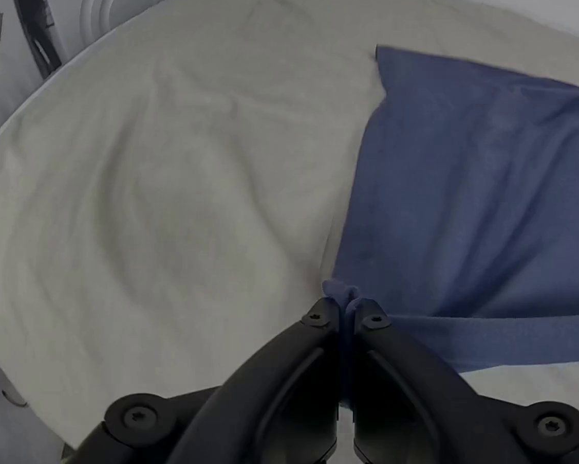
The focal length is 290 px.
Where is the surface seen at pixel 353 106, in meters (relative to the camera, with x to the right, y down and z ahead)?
(0.067, -0.136, 0.293)

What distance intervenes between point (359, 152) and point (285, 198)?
0.275 ft

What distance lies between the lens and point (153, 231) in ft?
0.77

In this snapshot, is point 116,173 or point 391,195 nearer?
point 391,195

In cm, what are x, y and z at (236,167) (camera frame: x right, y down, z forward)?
(-4.9, -5.6, 26.0)

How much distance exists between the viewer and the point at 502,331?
0.12 m

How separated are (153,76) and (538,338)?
20.50 inches

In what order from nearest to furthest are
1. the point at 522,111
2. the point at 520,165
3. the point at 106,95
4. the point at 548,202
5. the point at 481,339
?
the point at 481,339, the point at 548,202, the point at 520,165, the point at 522,111, the point at 106,95

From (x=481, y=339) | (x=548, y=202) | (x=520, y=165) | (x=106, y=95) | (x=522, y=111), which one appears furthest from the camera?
(x=106, y=95)

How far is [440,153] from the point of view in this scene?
0.755ft

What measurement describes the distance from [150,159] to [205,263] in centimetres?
14.1

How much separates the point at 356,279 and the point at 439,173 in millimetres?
117

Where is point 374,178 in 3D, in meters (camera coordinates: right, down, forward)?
(0.071, -0.044, 0.236)

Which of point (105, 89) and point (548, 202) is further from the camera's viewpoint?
point (105, 89)

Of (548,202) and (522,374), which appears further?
(548,202)

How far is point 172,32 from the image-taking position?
47.5 centimetres

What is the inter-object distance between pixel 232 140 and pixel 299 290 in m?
0.16

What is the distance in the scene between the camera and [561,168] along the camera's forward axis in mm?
196

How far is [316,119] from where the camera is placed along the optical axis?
28.6 cm

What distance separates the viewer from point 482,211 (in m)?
0.19

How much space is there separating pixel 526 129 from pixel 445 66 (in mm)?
140

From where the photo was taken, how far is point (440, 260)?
18.4cm

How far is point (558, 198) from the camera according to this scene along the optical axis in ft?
0.60
